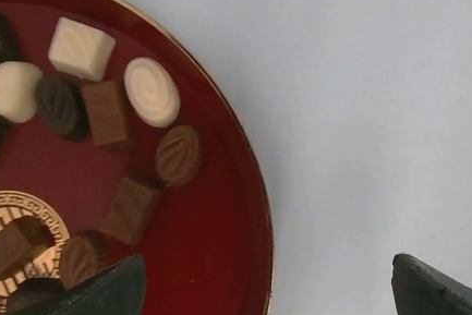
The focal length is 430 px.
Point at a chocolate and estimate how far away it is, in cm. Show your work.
Position in the image: (58, 97)
Edge pixels: (54, 77), (68, 138)
Size in pixels = √((68 − 54)² + (138 − 77)²) = 63 px
Real size ≈ 3.3 cm
Depth = focal length × real size ÷ size in pixels = 430 × 3.3 ÷ 63 = 22.5 cm
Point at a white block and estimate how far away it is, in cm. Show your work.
Position in the image: (80, 51)
Edge pixels: (72, 75), (88, 26)
Size in pixels = √((88 − 72)² + (75 − 26)²) = 52 px
Real size ≈ 2.8 cm
Depth = focal length × real size ÷ size in pixels = 430 × 2.8 ÷ 52 = 23.2 cm
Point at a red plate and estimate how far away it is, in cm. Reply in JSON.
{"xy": [206, 247], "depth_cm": 24.5}
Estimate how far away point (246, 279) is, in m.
0.243
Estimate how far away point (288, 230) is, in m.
0.248
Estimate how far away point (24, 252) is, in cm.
22.8
